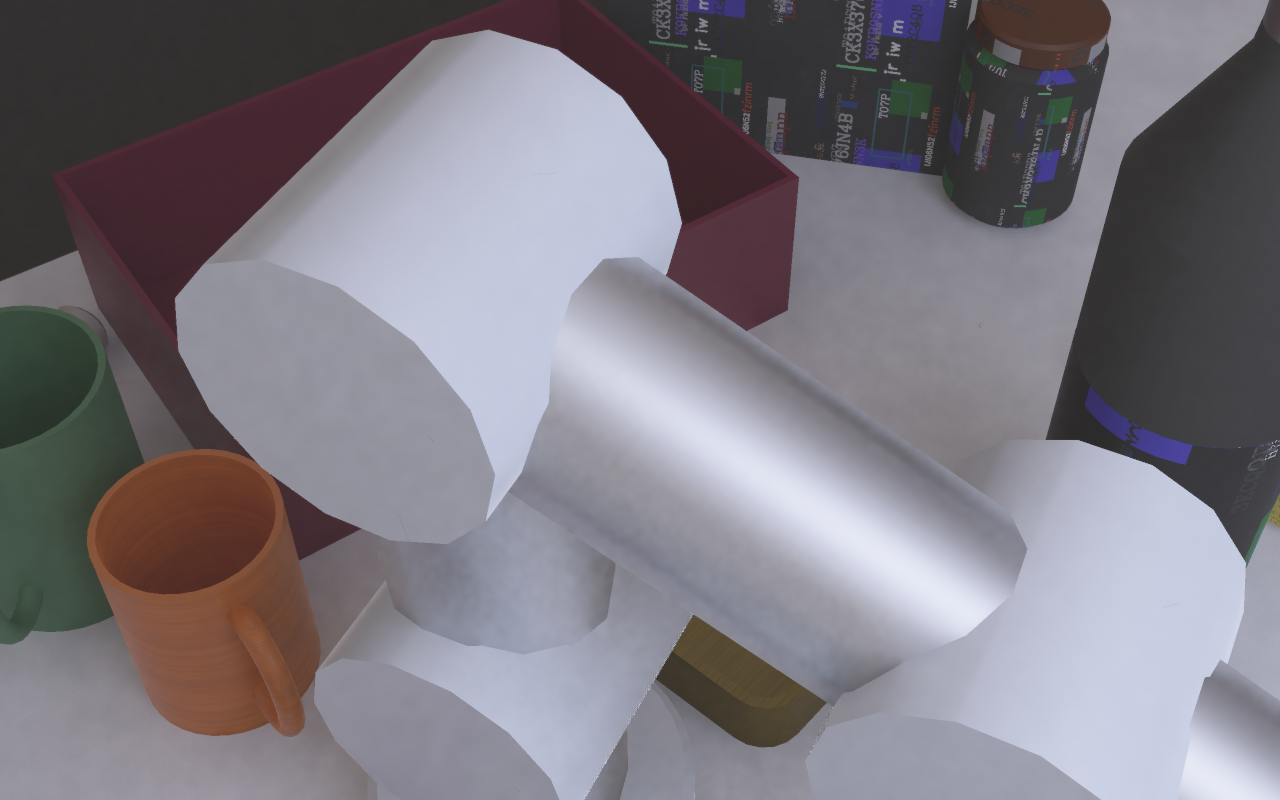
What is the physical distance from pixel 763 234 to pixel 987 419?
139 millimetres

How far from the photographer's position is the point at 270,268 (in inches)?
14.56

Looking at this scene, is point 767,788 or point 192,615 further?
point 767,788

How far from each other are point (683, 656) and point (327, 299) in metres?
0.317

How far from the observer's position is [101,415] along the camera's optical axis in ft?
2.087

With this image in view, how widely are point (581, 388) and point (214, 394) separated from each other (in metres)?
0.099

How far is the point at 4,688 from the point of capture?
67.1 cm

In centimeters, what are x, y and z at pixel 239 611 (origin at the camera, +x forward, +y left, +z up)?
(59.7, 14.9, -7.9)

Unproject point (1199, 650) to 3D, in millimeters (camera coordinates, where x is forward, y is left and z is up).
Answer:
(426, -148, -66)

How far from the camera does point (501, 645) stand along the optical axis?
19.10 inches

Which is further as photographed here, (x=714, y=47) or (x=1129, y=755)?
(x=714, y=47)

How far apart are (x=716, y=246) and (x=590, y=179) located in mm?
347

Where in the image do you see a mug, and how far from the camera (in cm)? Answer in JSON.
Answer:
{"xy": [212, 629], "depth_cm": 60.3}

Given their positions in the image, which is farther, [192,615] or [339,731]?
[192,615]

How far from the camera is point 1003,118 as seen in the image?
80.9cm

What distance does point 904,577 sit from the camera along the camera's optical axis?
0.410 m

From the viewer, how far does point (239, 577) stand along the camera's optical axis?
1.947 ft

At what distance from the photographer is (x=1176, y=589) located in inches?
16.76
